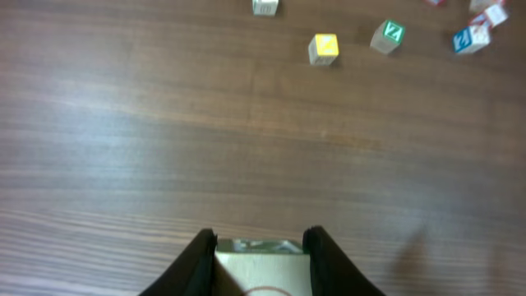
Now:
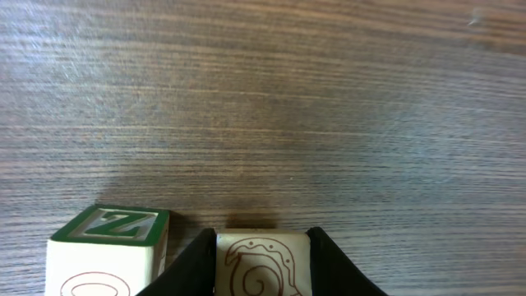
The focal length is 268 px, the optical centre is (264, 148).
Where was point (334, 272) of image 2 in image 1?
on the gripper
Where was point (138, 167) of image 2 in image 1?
[214, 177]
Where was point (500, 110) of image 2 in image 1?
[341, 163]
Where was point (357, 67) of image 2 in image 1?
[286, 148]
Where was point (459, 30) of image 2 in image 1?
[321, 136]
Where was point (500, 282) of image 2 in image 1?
[352, 234]
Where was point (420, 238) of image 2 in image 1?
[314, 210]
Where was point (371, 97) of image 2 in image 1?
[291, 157]
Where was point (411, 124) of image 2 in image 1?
[306, 167]
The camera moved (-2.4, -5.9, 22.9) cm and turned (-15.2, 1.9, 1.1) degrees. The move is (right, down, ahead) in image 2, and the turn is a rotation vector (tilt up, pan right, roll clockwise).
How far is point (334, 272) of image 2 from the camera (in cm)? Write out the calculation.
Match in image 1: it moves with the camera, so can't triangulate
Depth ≈ 6.4 cm
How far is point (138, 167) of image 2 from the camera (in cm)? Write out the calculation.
Match in image 1: (214, 177)
Lens distortion: small
Corrected for the turn = (214, 177) rotated by (15.2, -1.9, -1.1) degrees = (204, 106)
Disparity in x = 204 - 138 = 66 px
Pixels from centre = 204 - 264 = -60 px
Depth = (focal length · move right - pixels from centre · move ahead) / disparity = (268 · (-2.4) - (-60) · 22.9) / 66 = (-643.2 - (-1374)) / 66 = 730.8 / 66 = 11.1 cm
